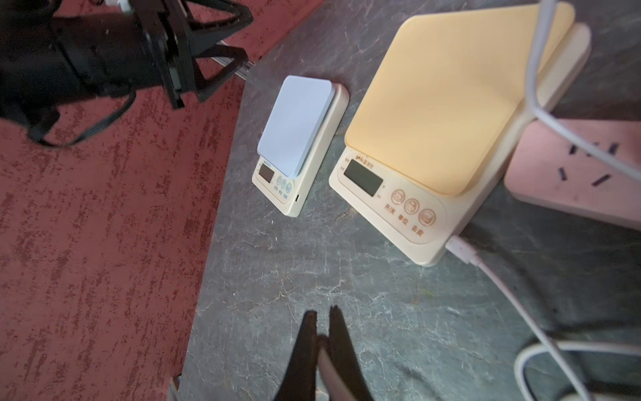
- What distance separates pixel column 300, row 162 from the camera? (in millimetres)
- about 282 millimetres
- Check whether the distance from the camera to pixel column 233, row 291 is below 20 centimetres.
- no
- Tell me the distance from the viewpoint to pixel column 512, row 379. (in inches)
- about 5.4 inches
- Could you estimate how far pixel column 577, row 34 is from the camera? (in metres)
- about 0.141 metres
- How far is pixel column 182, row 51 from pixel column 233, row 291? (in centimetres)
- about 33.9 centimetres
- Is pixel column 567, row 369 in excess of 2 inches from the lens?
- yes
